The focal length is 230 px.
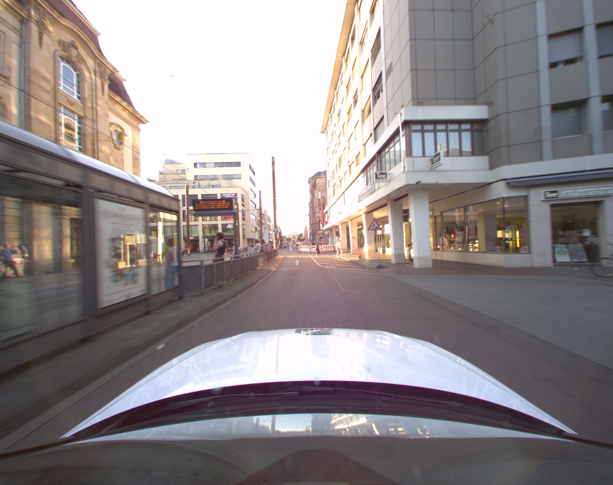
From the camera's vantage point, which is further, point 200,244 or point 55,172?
point 200,244

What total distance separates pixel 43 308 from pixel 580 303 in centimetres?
949

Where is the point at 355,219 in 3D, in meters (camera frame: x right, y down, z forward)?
(5.25, -2.52, 27.20)

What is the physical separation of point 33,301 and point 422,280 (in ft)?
32.6

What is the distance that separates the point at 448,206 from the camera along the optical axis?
14782mm

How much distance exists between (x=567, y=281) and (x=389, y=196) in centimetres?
848

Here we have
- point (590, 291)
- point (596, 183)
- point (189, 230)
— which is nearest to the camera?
point (590, 291)

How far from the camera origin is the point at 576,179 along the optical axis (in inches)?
388

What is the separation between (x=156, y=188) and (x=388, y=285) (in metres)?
7.45

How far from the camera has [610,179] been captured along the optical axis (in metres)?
9.66

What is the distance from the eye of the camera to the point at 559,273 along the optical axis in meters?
8.74

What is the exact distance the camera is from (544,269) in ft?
32.1

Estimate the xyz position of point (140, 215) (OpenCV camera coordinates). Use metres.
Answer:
(-3.34, -0.51, 4.51)

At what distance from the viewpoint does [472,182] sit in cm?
1138

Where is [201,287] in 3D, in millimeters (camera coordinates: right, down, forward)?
(-2989, 1243, 6265)

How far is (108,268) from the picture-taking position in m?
3.72

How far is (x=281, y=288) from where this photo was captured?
311 inches

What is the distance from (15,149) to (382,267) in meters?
13.3

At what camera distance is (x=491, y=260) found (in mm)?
11718

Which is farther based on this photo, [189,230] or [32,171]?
[189,230]

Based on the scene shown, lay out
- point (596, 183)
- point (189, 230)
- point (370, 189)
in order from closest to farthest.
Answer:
point (596, 183) → point (370, 189) → point (189, 230)

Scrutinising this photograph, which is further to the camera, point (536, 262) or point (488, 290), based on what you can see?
point (536, 262)

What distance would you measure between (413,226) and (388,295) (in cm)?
724
